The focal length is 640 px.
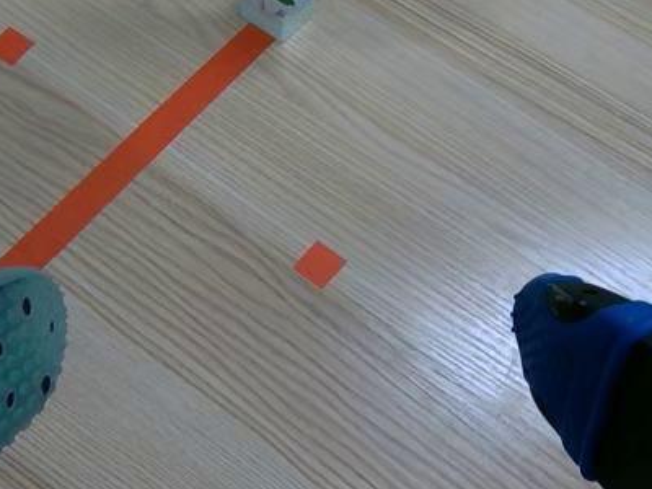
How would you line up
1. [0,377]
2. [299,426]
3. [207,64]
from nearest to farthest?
1. [0,377]
2. [299,426]
3. [207,64]

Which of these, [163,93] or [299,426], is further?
[163,93]

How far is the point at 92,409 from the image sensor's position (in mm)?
288

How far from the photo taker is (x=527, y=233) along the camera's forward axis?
33.8cm

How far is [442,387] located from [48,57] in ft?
0.92

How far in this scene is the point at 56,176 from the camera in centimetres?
33.5

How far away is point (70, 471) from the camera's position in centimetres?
27.6

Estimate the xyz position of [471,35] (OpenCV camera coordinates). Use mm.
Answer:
(89, -127, 391)

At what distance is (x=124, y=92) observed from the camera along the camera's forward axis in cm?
35.8

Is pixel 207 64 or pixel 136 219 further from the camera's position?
pixel 207 64

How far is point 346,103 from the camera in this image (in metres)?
0.36

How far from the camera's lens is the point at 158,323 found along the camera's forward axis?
1.005 feet

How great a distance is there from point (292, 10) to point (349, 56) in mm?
42

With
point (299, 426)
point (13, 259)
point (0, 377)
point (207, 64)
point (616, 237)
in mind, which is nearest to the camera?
point (0, 377)

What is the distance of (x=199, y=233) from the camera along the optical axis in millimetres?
327

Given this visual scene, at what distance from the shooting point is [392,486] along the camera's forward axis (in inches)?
11.08

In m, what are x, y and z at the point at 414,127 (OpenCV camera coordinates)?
(0.050, -0.065, 0.361)

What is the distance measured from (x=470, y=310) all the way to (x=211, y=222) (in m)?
0.14

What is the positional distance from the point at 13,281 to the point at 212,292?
0.684ft

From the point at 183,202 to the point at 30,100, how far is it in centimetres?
10.5

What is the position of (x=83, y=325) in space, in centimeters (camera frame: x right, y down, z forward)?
(-11.4, 3.8, 30.4)

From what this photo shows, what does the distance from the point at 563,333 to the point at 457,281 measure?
224 mm

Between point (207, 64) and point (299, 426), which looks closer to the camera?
point (299, 426)
